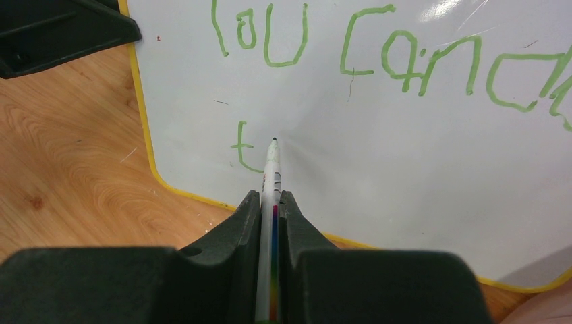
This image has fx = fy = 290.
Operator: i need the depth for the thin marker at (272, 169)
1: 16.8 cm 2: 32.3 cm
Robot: 1
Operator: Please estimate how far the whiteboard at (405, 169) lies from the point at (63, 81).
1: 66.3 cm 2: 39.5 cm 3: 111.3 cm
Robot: 2
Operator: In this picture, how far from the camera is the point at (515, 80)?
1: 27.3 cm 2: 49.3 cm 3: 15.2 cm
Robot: 3
